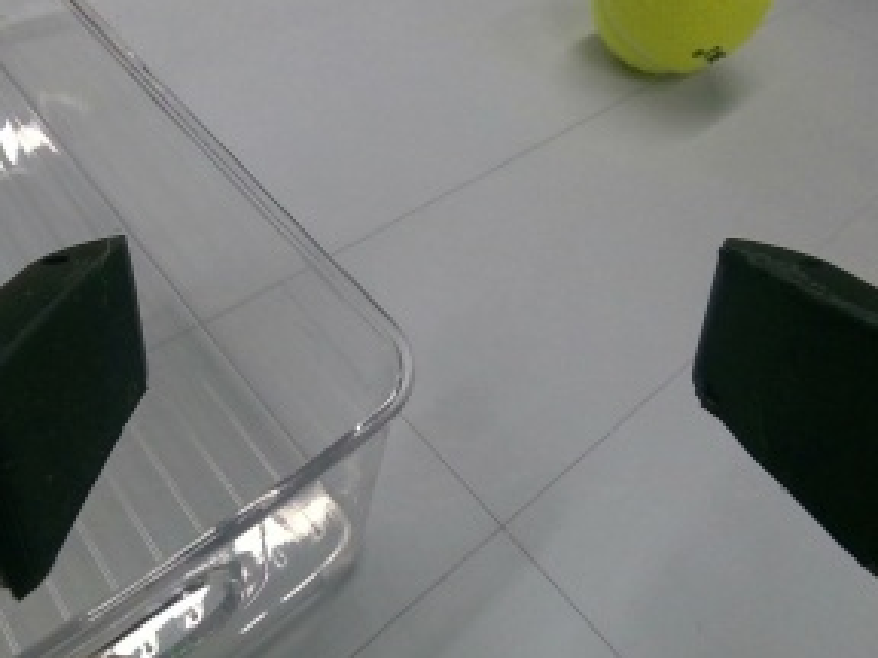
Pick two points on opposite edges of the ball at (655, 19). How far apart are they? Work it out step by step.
True span ~ 5.9 cm
Endpoints: (596, 19), (763, 19)
Apparent span = 763 - 596 = 167 px
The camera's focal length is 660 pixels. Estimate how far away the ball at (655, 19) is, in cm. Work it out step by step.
Depth = focal length * true span / apparent span = 660 * 5.9 / 167 = 23.3 cm
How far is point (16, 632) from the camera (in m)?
0.126
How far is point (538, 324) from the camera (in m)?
0.186
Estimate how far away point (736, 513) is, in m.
0.157
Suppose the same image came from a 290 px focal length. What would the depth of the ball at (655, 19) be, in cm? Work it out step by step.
Depth = focal length * true span / apparent span = 290 * 5.9 / 167 = 10.2 cm
